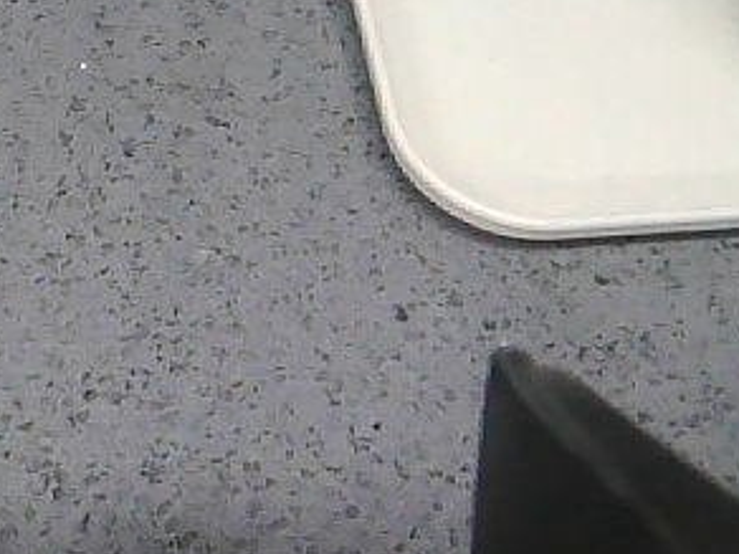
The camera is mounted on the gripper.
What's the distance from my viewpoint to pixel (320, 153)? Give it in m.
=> About 0.302 m.
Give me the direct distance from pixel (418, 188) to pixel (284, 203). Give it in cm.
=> About 3.3 cm apart.
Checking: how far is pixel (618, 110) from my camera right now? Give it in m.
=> Around 0.326 m.
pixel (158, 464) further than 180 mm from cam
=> Yes.
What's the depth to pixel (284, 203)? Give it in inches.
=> Maybe 11.6 in.
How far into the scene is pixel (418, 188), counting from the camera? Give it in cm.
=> I'd estimate 30.3 cm.
